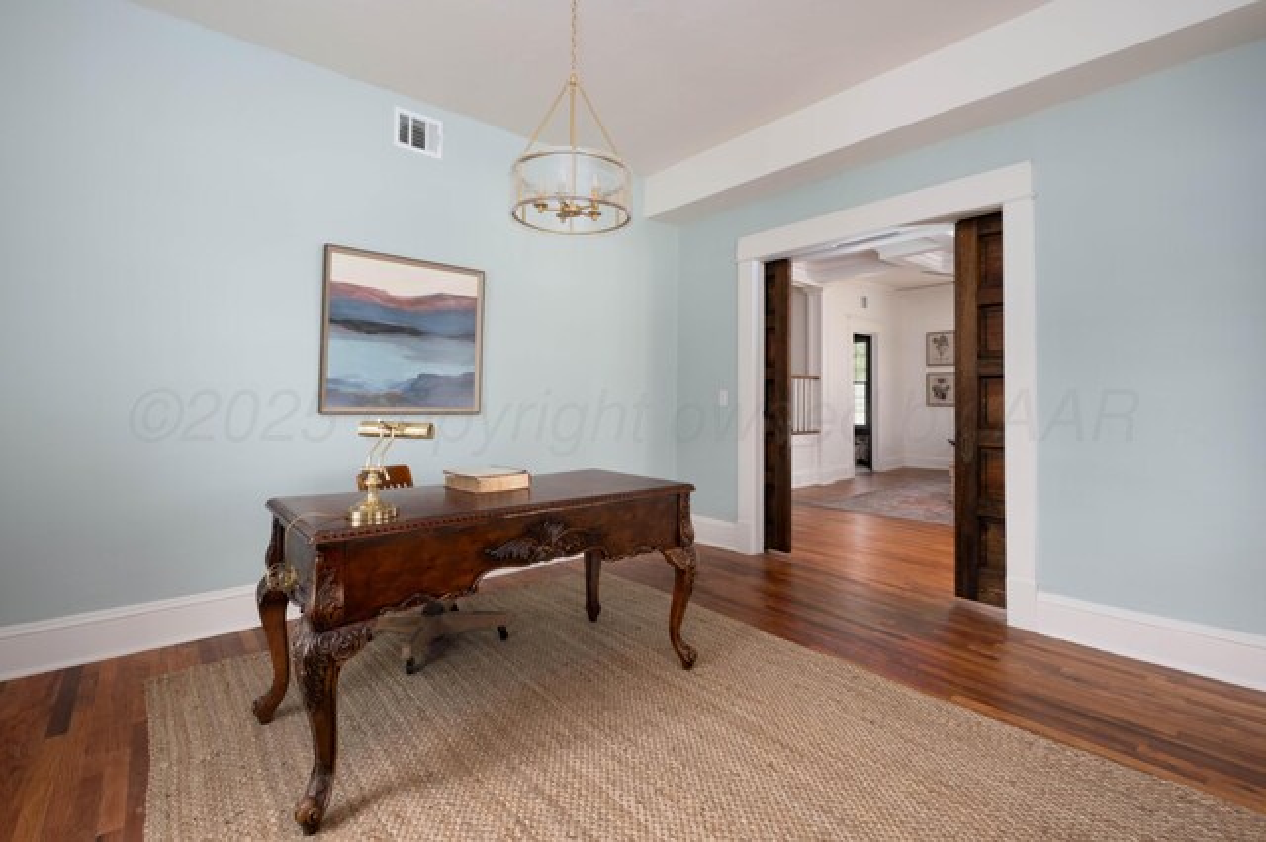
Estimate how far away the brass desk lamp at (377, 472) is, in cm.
170.5
